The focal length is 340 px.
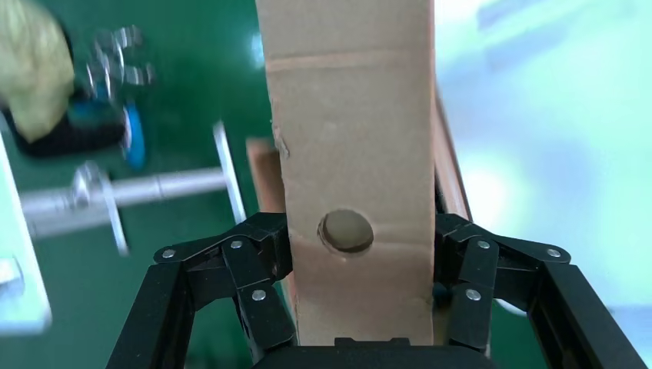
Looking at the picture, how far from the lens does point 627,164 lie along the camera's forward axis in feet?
1.535

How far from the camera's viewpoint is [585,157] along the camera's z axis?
0.485 m

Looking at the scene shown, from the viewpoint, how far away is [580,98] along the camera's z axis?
46.3cm

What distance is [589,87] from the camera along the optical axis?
1.495 feet

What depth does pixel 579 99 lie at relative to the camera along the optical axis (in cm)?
46.4

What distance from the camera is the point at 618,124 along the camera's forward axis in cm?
45.8

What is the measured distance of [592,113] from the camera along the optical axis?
1.523 feet

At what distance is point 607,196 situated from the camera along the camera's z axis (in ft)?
1.601

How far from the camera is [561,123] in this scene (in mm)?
480
